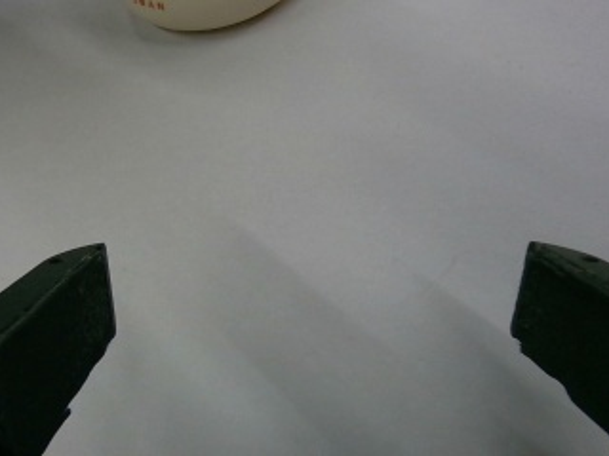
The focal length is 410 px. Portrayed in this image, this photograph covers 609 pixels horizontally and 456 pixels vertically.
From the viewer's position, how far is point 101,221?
0.15 m

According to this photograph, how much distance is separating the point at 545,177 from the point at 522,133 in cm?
1.9

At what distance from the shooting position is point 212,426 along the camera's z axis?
112 mm

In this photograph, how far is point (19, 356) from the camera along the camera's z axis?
0.193 feet

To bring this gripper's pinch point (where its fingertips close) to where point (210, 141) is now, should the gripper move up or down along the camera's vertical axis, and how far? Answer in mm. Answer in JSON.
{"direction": "up", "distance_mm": 42}

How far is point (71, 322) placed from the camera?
0.238 feet

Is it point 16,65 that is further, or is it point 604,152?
point 16,65

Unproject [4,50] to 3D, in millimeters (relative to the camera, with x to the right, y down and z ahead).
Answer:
(-156, -93, 202)

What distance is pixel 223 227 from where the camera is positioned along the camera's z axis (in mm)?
141

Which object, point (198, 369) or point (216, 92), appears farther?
point (216, 92)

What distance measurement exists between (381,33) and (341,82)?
0.03m

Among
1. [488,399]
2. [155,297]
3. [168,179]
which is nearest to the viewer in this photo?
[488,399]

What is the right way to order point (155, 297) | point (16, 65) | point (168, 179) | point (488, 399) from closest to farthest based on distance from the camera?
point (488, 399), point (155, 297), point (168, 179), point (16, 65)

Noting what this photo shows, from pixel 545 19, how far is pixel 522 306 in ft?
0.47

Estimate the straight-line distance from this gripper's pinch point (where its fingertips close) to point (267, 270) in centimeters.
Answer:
2.3

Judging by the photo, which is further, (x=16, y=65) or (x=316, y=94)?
(x=16, y=65)

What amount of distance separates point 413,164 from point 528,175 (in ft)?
0.12

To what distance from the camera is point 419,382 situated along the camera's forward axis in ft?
0.37

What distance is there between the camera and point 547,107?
15.3 cm

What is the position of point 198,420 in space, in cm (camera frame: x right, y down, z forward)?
(-2.9, 5.4, 11.3)

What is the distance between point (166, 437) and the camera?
4.37 inches

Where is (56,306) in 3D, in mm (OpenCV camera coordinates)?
(-43, 14, 68)

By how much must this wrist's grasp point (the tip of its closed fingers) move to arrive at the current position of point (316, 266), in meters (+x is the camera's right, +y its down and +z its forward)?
(0.004, 0.004, 0.019)

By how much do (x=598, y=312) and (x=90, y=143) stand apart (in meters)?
0.17

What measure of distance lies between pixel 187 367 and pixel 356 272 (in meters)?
0.06

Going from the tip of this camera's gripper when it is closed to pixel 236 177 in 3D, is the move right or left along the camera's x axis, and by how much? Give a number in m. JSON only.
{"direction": "left", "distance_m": 0.025}

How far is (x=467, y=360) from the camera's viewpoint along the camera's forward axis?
0.12 m
